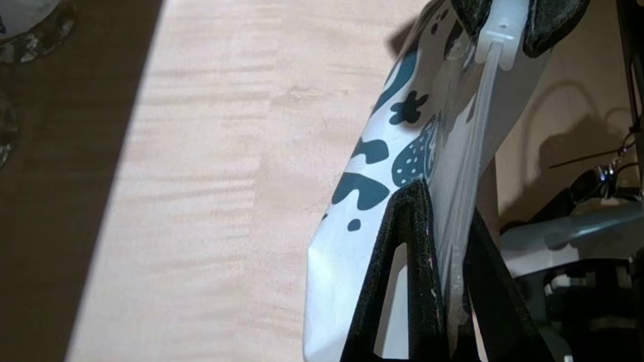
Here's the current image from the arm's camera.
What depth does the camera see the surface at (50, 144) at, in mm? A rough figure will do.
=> 311
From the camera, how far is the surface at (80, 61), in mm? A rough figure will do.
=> 336
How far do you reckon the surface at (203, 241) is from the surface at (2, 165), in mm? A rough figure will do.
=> 125
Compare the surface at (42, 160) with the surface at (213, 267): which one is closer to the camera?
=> surface at (213, 267)
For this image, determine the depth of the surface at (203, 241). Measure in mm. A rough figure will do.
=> 271
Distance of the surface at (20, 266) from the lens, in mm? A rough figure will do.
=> 278
